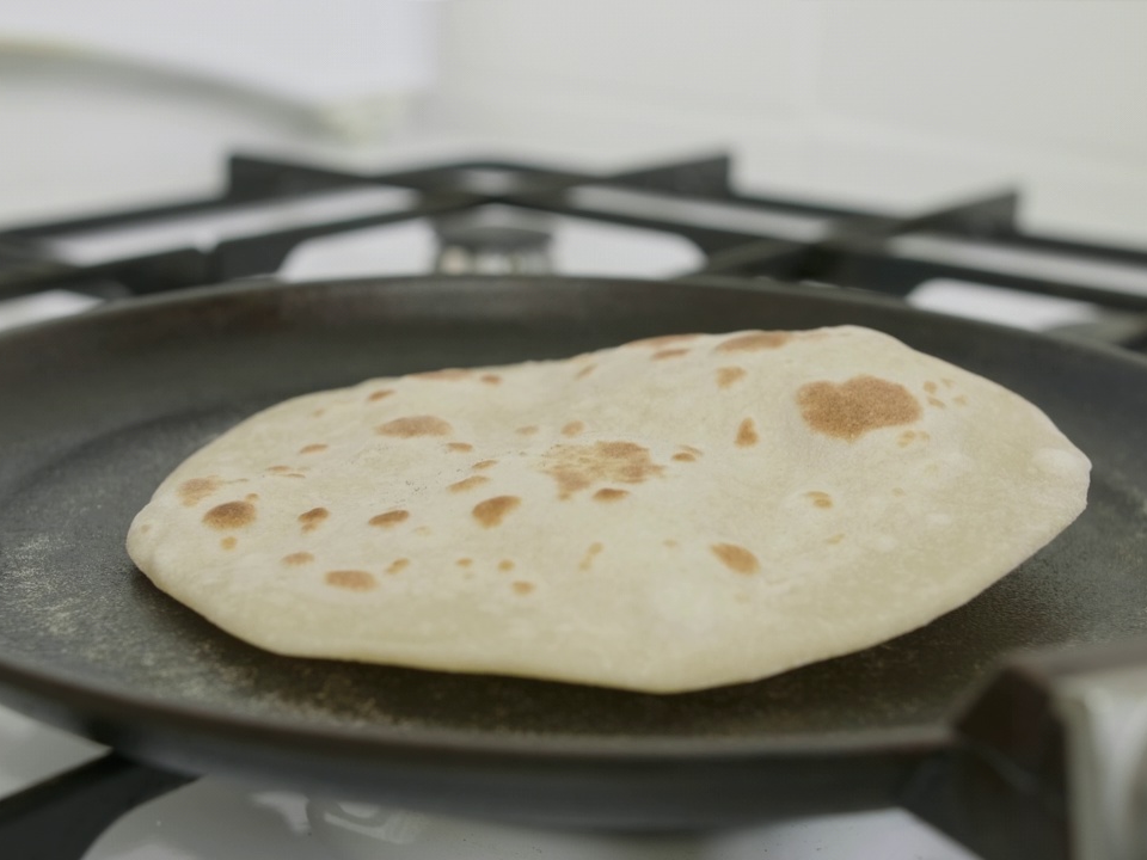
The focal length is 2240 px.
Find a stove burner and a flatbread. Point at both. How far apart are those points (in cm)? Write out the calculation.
Stove burner: pixel (494, 243), depth ~ 68.2 cm
Flatbread: pixel (618, 510), depth ~ 39.5 cm
Difference across the image ~ 7.8 cm
Depth difference = 68.2 - 39.5 = 28.7 cm
Distance = sqrt(difference across the image**2 + depth difference**2) = sqrt(7.8**2 + 28.7**2) = 29.7 cm
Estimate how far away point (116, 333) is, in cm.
49.6
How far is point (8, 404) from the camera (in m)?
0.466
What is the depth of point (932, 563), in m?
0.388
